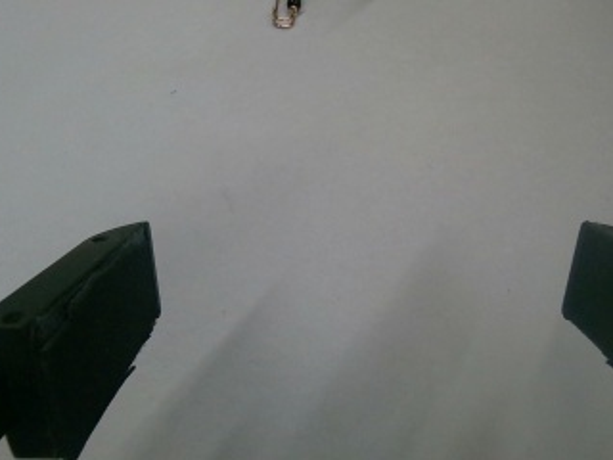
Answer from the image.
> does the camera sit more than 30 cm from the spot at (326, 265)
Return a boolean.
False
> How far away from the viewer does the spot at (407, 227) sit in centimeters?
14.7
> Judging from the image, how far is the spot at (372, 39) from the spot at (407, 294) in centimeters?
13.7
> Does the spot at (585, 27) sit beyond the 40 cm mark from the camera? Return a boolean.
False
